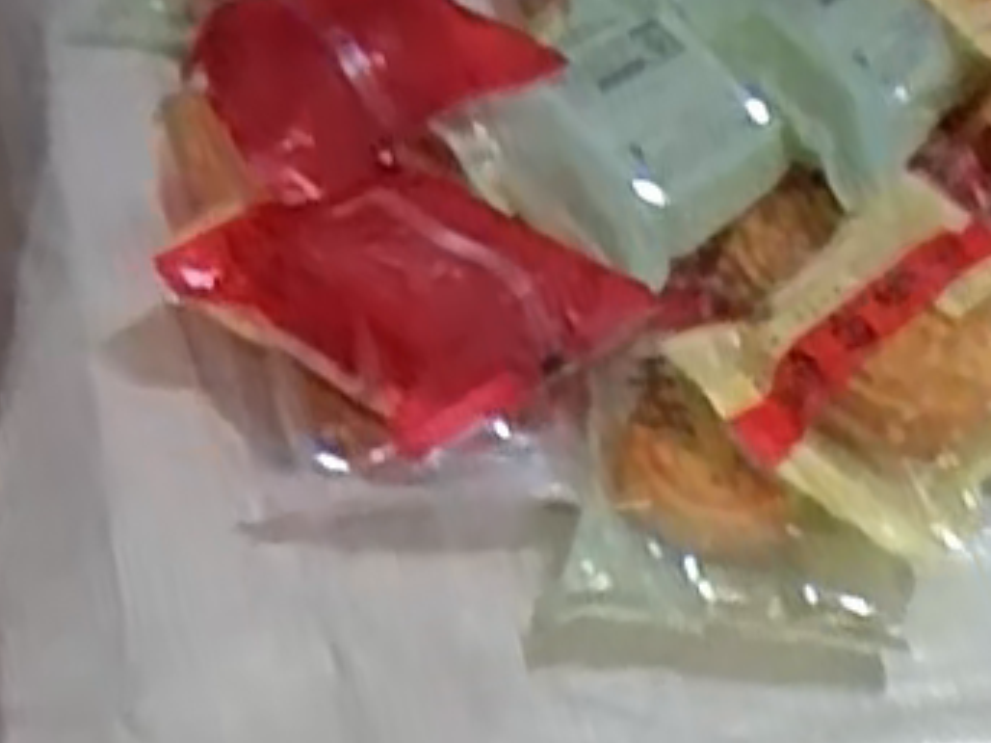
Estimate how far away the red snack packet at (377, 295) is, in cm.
64.7
